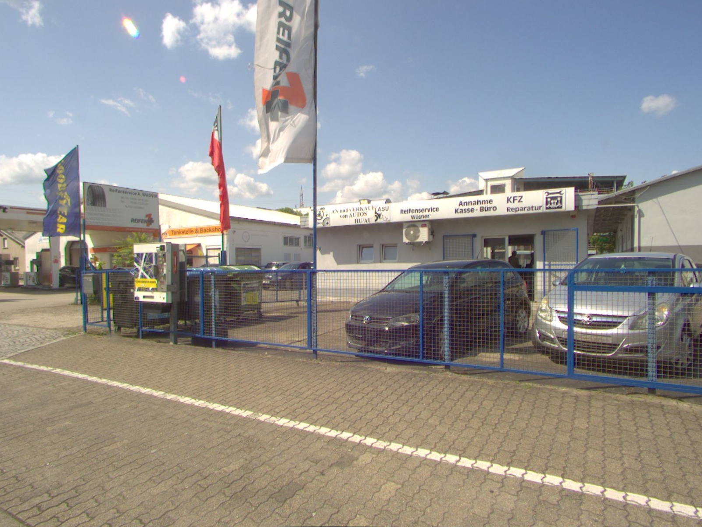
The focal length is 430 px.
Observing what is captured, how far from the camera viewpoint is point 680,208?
2771 centimetres

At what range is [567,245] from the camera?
13134mm

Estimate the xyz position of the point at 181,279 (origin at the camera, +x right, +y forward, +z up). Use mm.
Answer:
(-3084, 7686, -272)

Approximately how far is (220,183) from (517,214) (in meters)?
8.98

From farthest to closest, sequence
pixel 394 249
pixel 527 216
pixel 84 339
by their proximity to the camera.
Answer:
pixel 394 249, pixel 527 216, pixel 84 339

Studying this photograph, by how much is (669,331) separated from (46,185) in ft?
63.0

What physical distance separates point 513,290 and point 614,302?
1406 mm

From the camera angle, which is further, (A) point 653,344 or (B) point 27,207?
(B) point 27,207

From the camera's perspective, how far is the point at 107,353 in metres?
6.82

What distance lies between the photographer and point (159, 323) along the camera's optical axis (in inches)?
366

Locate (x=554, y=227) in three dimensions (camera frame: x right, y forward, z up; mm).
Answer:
(6094, 13302, 1035)

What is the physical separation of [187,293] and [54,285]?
2540 cm

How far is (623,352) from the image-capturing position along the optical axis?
483 centimetres

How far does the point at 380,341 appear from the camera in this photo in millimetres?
5800

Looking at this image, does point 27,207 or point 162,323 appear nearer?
point 162,323

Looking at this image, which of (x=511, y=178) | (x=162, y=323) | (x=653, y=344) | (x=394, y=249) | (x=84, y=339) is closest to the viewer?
(x=653, y=344)

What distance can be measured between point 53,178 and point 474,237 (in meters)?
15.9

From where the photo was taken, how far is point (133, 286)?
335 inches

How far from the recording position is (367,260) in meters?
16.4

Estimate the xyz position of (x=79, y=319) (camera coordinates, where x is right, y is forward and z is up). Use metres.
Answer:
(-7.44, 11.41, -1.49)

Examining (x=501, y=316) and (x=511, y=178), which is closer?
(x=501, y=316)

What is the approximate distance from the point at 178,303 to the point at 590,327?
6.42m

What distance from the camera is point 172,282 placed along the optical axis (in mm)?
7435
